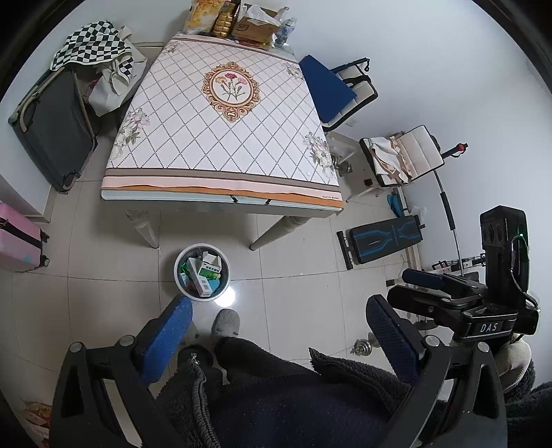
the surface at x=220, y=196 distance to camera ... 47.0 cm.
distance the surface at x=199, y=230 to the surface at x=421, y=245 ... 207.5 cm.
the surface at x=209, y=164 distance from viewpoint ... 47.4 cm.
